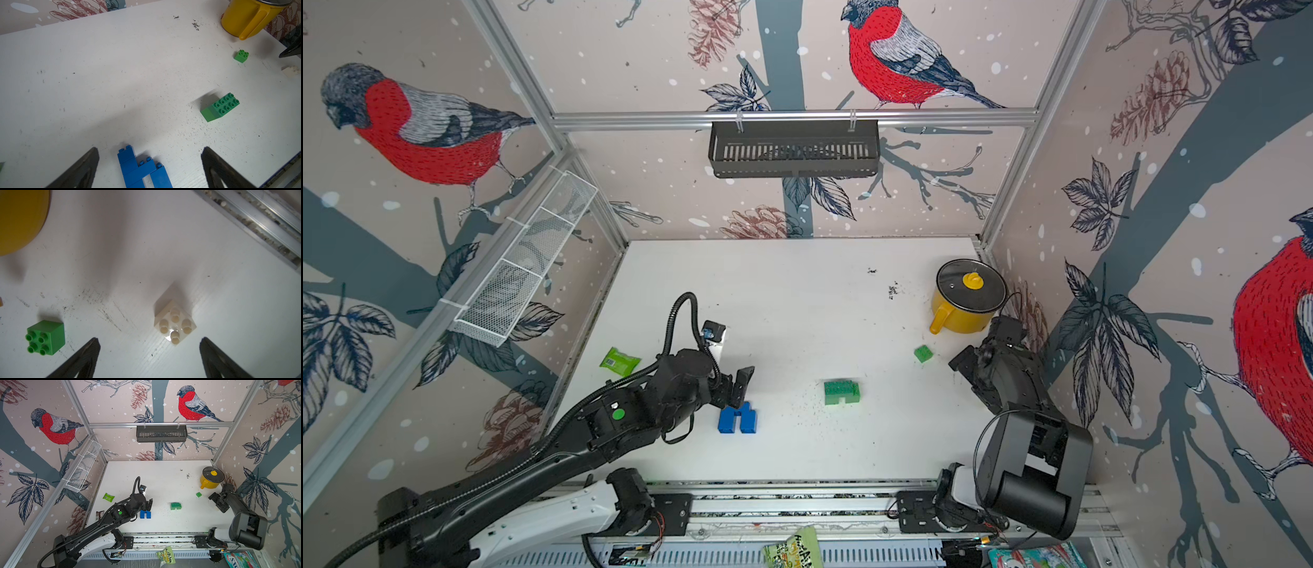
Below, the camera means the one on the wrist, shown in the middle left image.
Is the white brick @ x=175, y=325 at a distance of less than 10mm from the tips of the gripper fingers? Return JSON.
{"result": false}
